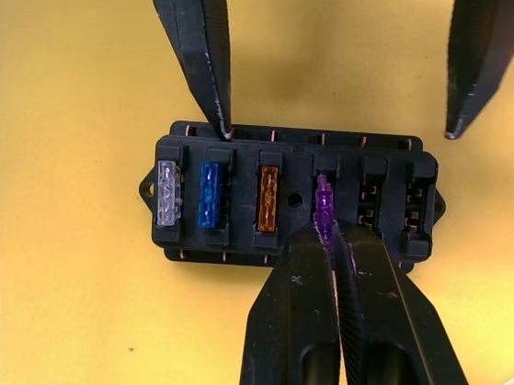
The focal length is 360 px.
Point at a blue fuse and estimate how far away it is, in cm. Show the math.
Location: (209, 199)
Edge pixels: (208, 227), (211, 163)
Size in pixels = √((211 − 208)² + (227 − 163)²) = 64 px
Real size ≈ 2.0 cm
Distance from the camera = focal length × real size / size in pixels = 360 × 2.0 / 64 = 11.2 cm
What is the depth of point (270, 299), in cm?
6.6
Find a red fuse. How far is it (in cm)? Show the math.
Location: (268, 187)
Edge pixels: (266, 232), (269, 166)
Size in pixels = √((269 − 266)² + (232 − 166)²) = 66 px
Real size ≈ 2.1 cm
Distance from the camera = focal length × real size / size in pixels = 360 × 2.1 / 66 = 11.5 cm
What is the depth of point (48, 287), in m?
0.14
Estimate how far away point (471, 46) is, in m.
0.09
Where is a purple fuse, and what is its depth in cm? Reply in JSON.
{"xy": [324, 195], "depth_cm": 11.0}
